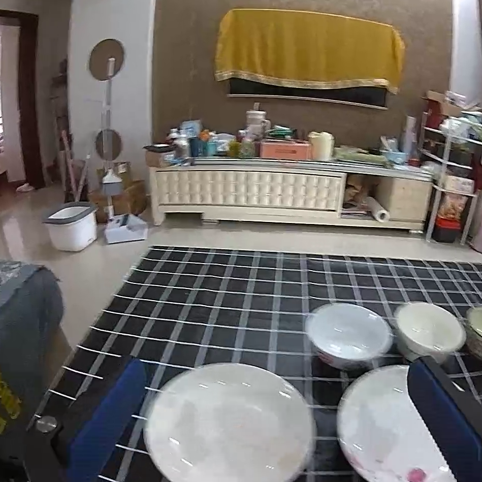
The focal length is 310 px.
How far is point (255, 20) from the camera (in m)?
1.452
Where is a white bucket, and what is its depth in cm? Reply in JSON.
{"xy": [71, 226], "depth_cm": 138.4}
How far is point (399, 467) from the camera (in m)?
0.269
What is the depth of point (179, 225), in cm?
183.1
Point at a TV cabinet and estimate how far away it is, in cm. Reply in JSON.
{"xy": [269, 189], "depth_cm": 172.9}
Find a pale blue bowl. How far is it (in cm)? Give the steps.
Position in the image: (348, 334)
Endpoints: (334, 302), (364, 362)
Apparent size = √((364 - 334)² + (362 - 302)²) = 67 px
True size ≈ 9.6 cm
Depth = focal length · true size / apparent size = 310 · 9.6 / 67 = 44.4 cm
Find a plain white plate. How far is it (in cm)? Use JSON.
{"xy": [229, 432], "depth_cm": 30.7}
